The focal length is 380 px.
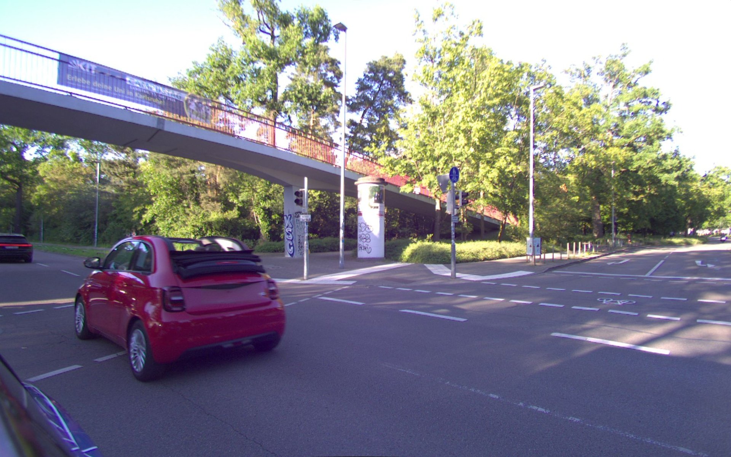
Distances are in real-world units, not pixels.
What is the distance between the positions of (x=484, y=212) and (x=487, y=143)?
45.3 ft

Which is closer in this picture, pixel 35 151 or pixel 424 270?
pixel 424 270

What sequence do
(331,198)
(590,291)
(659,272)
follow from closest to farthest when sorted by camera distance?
1. (590,291)
2. (659,272)
3. (331,198)

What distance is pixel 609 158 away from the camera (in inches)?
1261

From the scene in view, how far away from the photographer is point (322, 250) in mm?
25739

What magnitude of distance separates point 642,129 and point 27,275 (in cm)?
5030

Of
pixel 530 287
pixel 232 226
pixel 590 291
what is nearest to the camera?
pixel 590 291

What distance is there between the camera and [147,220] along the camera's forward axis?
28.5 metres

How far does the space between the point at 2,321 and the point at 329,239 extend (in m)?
21.6

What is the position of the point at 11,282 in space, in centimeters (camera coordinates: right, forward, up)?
(-1096, 1194, -168)

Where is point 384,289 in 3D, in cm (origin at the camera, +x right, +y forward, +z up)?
(74, 1138, -181)

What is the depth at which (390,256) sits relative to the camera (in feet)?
65.7

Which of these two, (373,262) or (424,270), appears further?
(373,262)

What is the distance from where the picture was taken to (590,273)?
15039mm

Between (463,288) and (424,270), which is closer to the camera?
(463,288)

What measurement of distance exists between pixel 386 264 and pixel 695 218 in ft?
261

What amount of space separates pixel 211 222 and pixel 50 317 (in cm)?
2129

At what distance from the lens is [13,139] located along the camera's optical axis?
57.3 metres

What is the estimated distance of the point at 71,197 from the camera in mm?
42122

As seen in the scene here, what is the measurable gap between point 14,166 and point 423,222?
57.7 meters

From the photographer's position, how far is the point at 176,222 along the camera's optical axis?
28.7 meters

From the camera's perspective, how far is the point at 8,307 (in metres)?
7.63

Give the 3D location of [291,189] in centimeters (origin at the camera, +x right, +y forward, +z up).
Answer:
(-370, 2070, 201)
